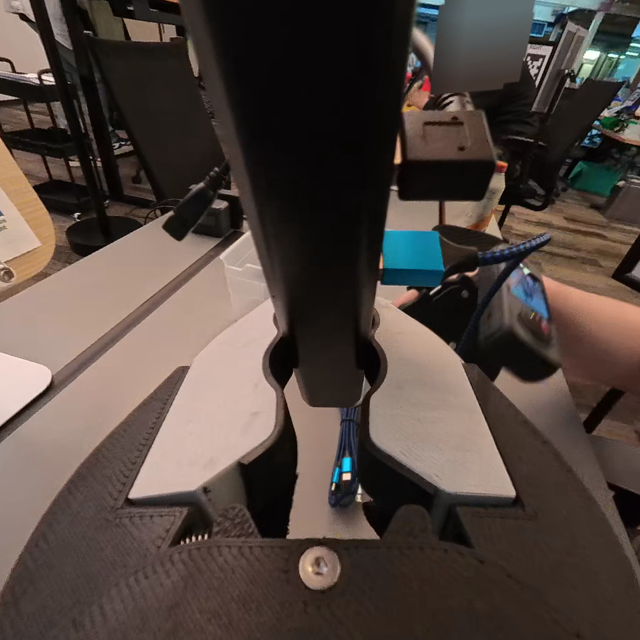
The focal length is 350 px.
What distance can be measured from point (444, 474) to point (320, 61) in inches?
2.71

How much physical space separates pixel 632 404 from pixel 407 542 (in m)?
2.002

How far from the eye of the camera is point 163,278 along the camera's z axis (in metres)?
0.560

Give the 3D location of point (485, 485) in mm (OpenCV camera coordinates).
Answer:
(31, 31, 63)

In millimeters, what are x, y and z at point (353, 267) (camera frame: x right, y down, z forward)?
(7, -11, 72)

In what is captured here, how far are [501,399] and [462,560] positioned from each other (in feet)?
0.138

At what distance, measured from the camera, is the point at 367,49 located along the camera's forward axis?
4.2 cm

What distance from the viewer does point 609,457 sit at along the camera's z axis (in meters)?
0.513

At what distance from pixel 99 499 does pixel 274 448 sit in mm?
32

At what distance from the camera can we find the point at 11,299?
48.1 cm

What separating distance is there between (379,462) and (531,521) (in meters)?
0.027

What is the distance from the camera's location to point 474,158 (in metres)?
0.080

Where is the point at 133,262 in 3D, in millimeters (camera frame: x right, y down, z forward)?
(-306, -93, 587)

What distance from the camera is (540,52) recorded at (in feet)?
6.495

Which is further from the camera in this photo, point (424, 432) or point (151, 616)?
point (424, 432)

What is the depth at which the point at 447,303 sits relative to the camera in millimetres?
264

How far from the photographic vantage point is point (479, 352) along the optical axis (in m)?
0.197

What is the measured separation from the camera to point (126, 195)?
2437mm

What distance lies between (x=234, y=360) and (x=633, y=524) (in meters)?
0.735
